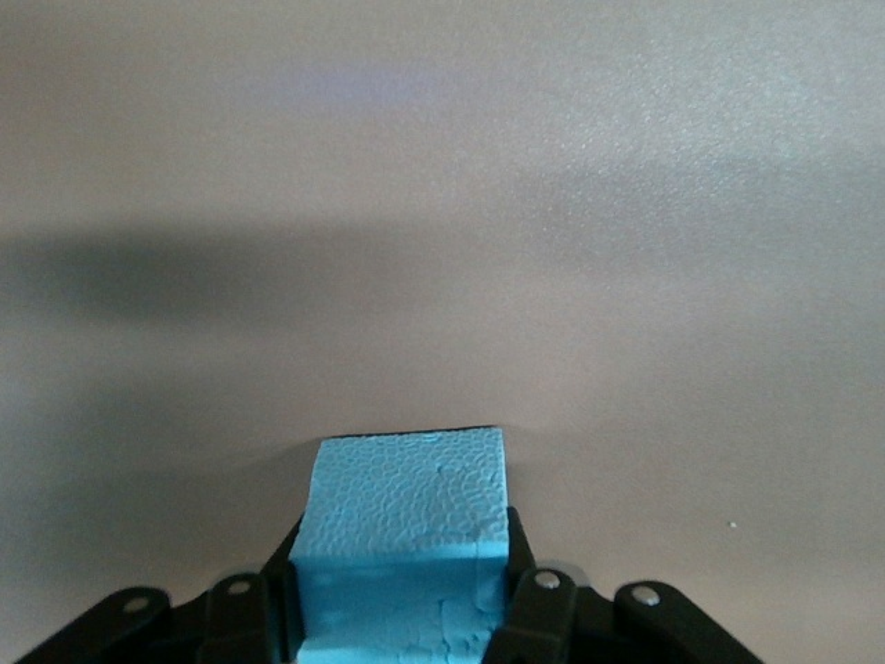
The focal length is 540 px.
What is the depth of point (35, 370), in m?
0.175
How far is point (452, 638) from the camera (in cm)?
12.9
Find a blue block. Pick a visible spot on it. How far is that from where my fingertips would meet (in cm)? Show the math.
Where the fingertips would meet: pixel (410, 529), depth ≈ 16.4 cm
Blue block: pixel (401, 549), depth ≈ 12.6 cm
Ahead = object depth − fingertip depth = 12.6 − 16.4 = -3.8 cm
Right of the fingertips ≈ 0.0 cm
Down from the fingertips ≈ -0.9 cm
Distance = √(ahead² + right² + down²) = √((-3.8)² + 0.0² + (-0.9)²) = 3.9 cm
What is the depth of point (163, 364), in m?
0.173
